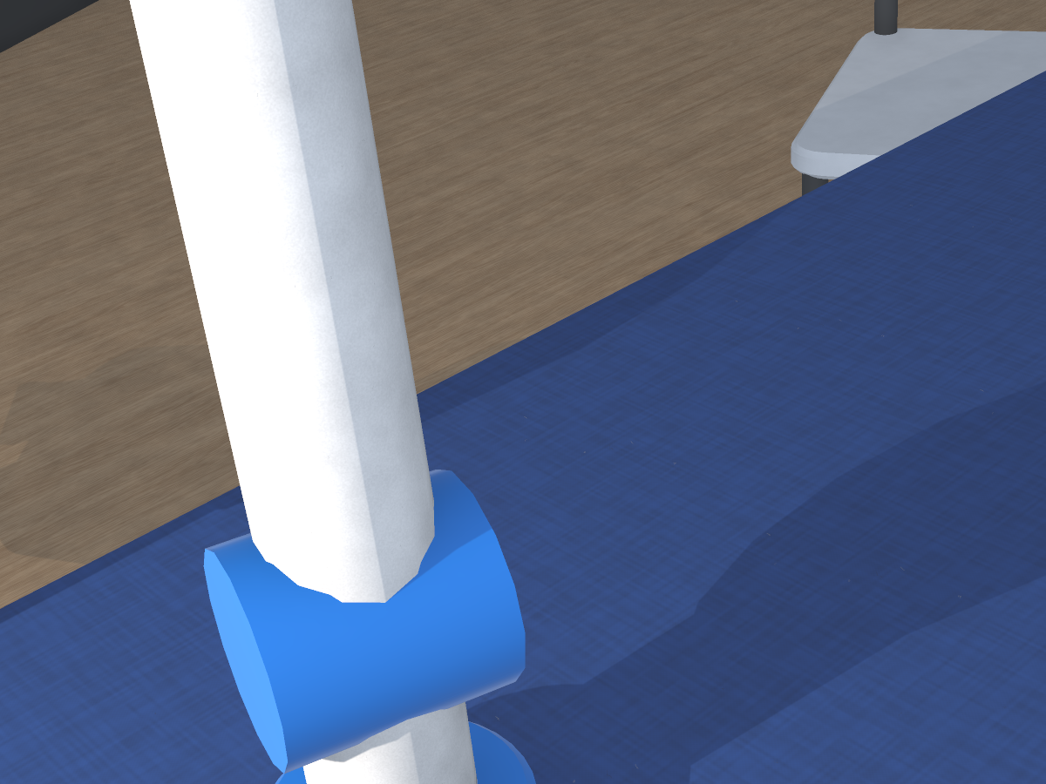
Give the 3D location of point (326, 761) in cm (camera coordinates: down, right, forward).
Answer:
(14.0, -7.5, 62.5)

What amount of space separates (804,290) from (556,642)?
0.393 m

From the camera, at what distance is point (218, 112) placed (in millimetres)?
498

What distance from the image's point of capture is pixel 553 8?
3.817 m

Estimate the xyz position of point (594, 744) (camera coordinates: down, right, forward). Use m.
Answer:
(0.158, 0.032, 0.741)

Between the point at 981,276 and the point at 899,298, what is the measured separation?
62mm

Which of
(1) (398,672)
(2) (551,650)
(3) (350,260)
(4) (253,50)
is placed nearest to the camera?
(4) (253,50)

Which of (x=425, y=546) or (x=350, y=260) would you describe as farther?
(x=425, y=546)

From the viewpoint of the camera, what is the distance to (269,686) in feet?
1.874

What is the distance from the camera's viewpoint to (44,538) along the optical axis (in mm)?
2080

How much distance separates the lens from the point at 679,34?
356.2 centimetres

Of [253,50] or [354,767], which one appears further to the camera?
[354,767]

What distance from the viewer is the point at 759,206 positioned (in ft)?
9.004

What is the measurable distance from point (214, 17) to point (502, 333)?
6.425ft

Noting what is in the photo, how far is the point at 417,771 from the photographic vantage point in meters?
0.624

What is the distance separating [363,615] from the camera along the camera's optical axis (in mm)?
582

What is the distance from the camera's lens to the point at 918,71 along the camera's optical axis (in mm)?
1910

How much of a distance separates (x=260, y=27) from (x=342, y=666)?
224 millimetres

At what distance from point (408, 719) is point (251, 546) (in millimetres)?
87

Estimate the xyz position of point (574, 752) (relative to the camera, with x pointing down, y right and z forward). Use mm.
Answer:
(161, 23, 738)

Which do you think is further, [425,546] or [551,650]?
[551,650]

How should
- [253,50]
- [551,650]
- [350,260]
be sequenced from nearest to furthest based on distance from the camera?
[253,50] < [350,260] < [551,650]

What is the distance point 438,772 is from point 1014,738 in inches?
10.28
